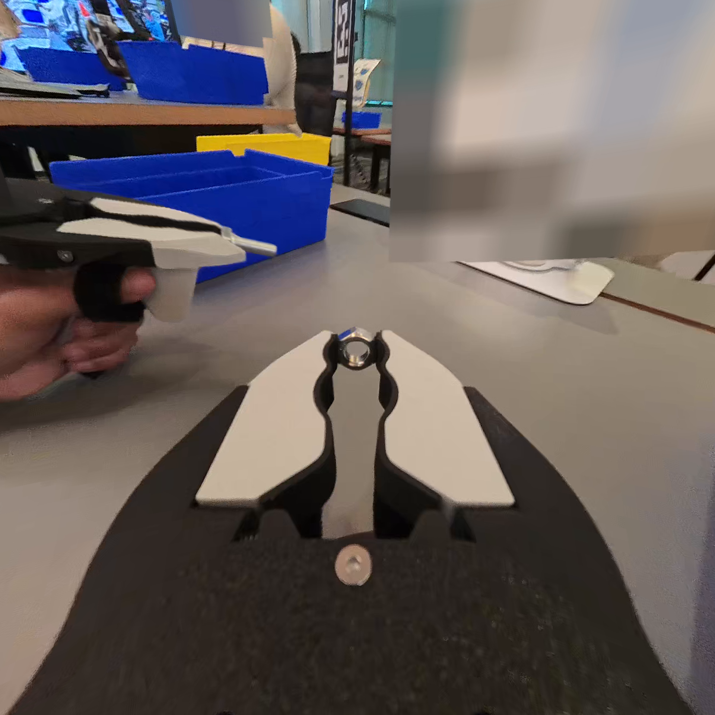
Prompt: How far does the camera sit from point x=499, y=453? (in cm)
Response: About 7.3 centimeters.

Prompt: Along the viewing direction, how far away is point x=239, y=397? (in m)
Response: Close to 0.089 meters.

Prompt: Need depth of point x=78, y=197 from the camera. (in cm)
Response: Its depth is about 19.2 centimeters.

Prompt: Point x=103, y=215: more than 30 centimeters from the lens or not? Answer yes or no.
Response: no

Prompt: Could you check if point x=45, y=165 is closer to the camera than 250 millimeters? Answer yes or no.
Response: no

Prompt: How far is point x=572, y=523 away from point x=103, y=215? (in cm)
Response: They're about 26.5 centimeters apart.

